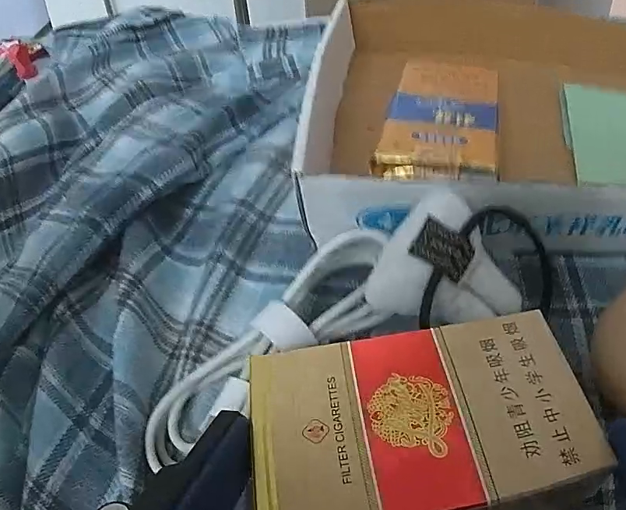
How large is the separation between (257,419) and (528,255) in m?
0.13

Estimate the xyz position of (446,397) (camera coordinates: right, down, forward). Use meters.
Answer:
(0.032, 0.035, 0.112)

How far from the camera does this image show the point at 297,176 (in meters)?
0.17

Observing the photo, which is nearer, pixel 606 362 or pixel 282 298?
pixel 606 362

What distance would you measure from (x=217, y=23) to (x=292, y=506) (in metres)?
0.37

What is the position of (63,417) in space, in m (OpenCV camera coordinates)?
(-0.097, 0.057, 0.155)

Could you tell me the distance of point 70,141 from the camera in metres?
0.25

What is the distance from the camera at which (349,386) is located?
4.69 inches

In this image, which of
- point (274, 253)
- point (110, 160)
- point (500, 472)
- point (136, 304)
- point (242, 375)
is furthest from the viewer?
point (110, 160)

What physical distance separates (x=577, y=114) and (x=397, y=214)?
14.4cm

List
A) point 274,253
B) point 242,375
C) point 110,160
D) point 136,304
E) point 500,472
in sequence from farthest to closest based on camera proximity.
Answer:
point 110,160, point 274,253, point 136,304, point 242,375, point 500,472

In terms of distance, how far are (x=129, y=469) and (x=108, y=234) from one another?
0.331ft

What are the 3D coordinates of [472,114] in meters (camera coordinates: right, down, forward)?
(0.074, -0.069, 0.214)

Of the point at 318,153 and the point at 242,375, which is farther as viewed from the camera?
the point at 318,153

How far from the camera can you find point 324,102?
22.6 centimetres

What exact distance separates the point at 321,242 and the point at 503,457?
0.12 meters

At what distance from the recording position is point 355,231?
0.18m

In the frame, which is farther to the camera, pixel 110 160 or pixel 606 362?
pixel 110 160

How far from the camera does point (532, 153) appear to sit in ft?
0.73

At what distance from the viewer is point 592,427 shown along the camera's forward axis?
0.318 ft

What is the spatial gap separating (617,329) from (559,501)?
68 mm

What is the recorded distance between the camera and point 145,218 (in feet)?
0.69

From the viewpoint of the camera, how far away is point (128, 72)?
29.1cm
